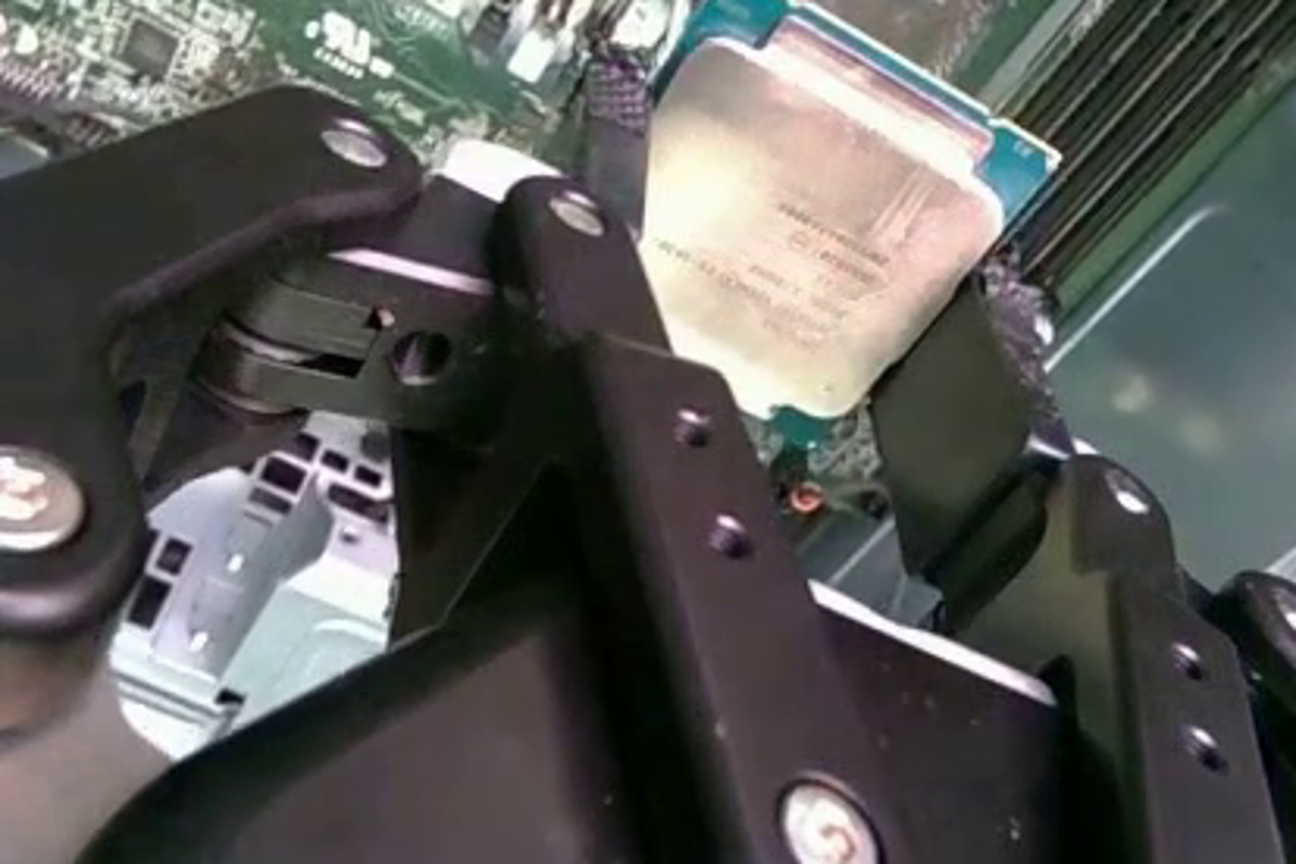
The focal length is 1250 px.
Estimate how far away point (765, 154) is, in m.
0.14
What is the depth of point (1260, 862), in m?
0.08
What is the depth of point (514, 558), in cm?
9.1
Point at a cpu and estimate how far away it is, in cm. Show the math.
Location: (821, 220)
Edge pixels: (649, 123), (942, 304)
Size in the image = sqrt((942 - 649)^2 + (304 - 123)^2) = 344 px
Real size: about 4.2 cm
Distance from the camera = focal length * real size / size in the image = 1250 * 4.2 / 344 = 15.3 cm
